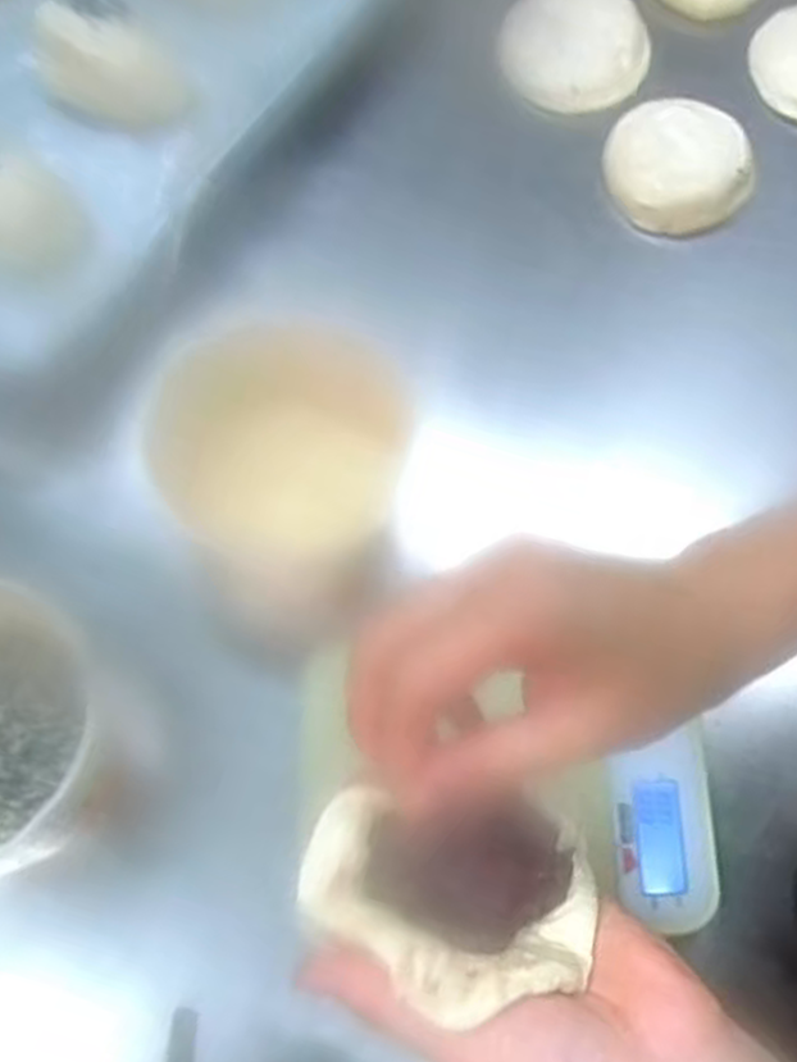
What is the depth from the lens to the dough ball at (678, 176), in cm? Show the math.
Edge pixels: (602, 167), (754, 167)
Physical span across the line of sight: about 9.1 cm
Apparent span = 754 - 602 = 152 px
Focal length: about 1020 px
Distance = focal length * physical span / apparent span = 1020 * 9.1 / 152 = 61.1 cm
